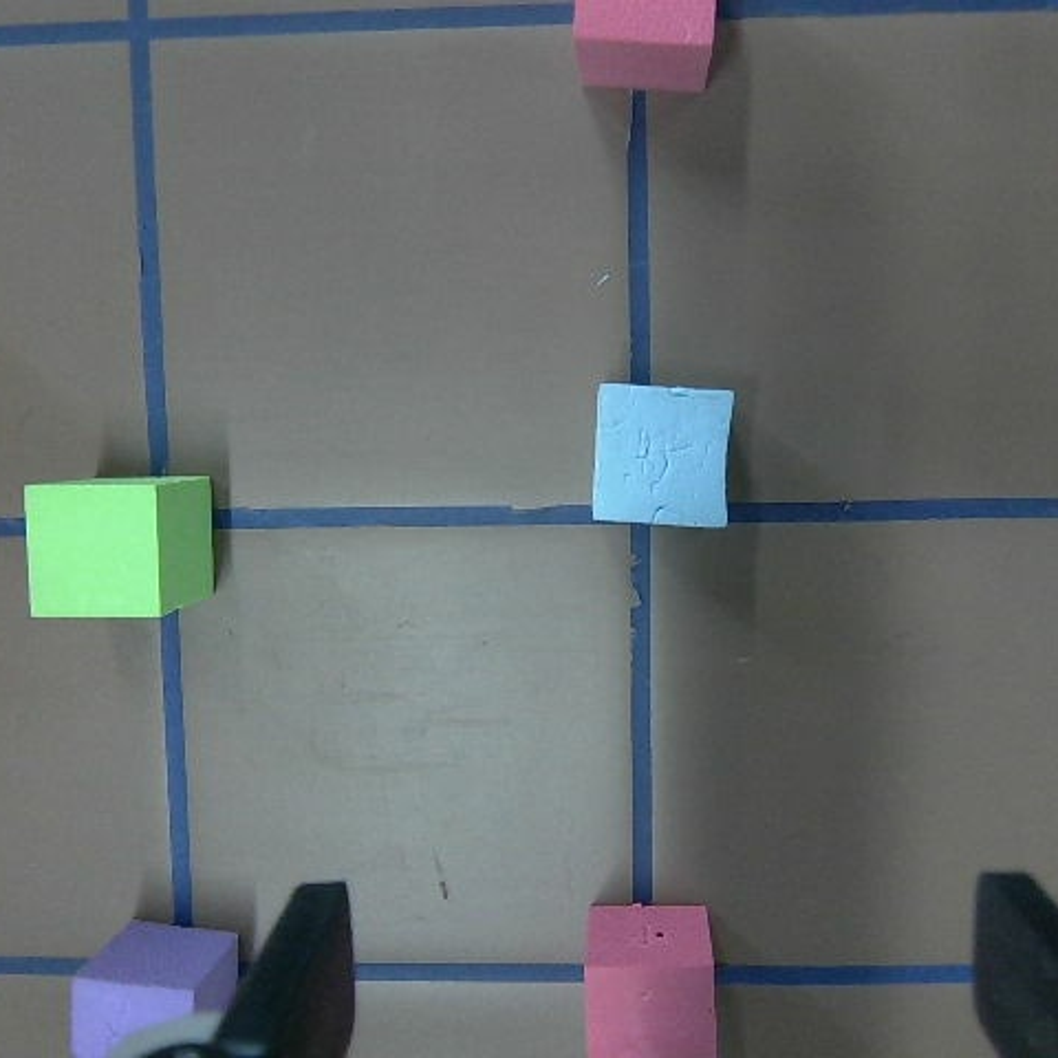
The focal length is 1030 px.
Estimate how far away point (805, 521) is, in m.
0.503
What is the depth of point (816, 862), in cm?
52.4
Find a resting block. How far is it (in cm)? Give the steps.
Pixel: (117, 545)
Opposite edges: (26, 550), (211, 545)
Apparent span = sqrt((211 - 26)^2 + (550 - 545)^2) = 185 px
Actual span: about 8.1 cm
Distance from the camera = focal length * actual span / apparent span = 1030 * 8.1 / 185 = 45.1 cm
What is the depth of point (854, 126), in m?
0.478
